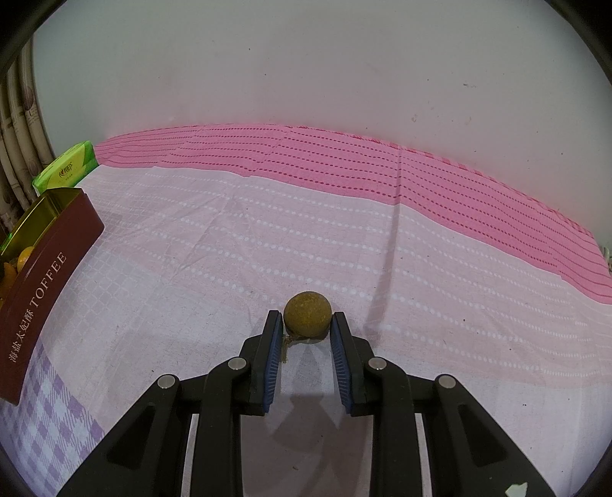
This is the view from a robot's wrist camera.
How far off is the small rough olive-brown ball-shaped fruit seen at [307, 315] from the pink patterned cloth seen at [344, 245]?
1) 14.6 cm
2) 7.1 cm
2
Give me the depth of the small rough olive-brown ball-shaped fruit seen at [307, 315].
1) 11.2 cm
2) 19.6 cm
1
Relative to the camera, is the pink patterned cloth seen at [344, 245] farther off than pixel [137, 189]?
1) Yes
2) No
2
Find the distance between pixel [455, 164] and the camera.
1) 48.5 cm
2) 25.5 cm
2
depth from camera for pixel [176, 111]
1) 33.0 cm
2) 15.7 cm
1
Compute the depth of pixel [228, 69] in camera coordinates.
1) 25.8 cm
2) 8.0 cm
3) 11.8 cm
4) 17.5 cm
1
